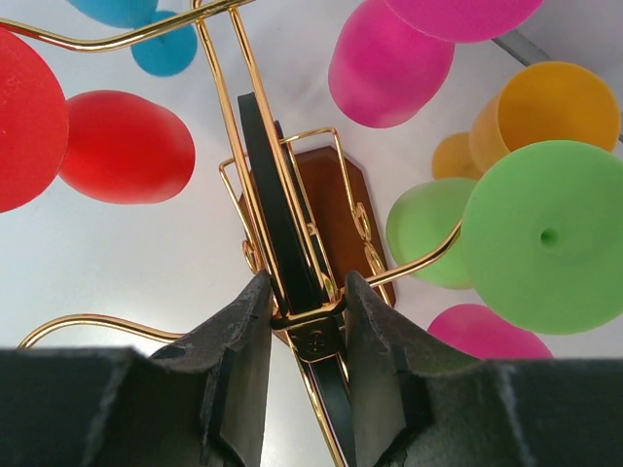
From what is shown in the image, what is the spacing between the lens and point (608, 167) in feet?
0.469

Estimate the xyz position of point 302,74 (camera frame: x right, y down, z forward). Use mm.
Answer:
(-14, -179, 426)

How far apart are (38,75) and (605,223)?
8.98 inches

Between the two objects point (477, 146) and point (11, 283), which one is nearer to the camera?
point (477, 146)

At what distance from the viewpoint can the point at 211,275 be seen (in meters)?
0.423

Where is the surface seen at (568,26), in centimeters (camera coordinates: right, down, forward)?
(26.4, -21.5, 39.1)

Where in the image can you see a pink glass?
[384, 63]

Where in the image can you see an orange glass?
(554, 107)

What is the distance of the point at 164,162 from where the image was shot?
26.3 centimetres

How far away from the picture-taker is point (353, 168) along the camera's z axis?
416 millimetres

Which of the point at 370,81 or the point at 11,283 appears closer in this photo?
the point at 370,81

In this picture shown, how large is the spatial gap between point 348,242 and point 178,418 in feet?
1.245

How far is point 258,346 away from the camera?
0.254ft

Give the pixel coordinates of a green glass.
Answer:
[540,244]

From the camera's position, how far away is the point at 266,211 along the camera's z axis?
0.458ft

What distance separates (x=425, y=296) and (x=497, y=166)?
0.978 ft

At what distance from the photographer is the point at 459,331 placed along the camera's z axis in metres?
0.278

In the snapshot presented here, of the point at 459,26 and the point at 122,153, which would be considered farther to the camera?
the point at 122,153

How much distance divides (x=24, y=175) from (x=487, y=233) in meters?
0.186

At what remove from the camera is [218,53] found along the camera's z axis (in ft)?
1.398
